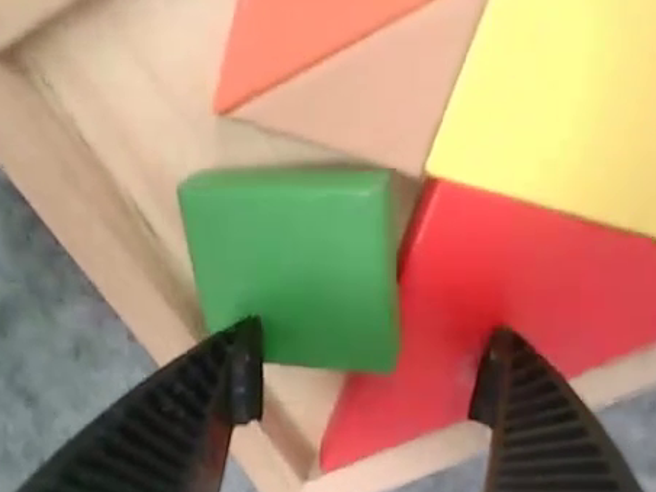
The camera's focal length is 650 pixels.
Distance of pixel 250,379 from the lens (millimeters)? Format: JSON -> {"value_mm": 115}
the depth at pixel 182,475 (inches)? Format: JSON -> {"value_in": 3.6}
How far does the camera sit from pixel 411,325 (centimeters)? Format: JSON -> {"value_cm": 12.8}
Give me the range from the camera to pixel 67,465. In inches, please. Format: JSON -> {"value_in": 3.5}
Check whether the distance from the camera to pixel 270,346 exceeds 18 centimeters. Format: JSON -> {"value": false}
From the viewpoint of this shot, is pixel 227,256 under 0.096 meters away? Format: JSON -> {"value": false}
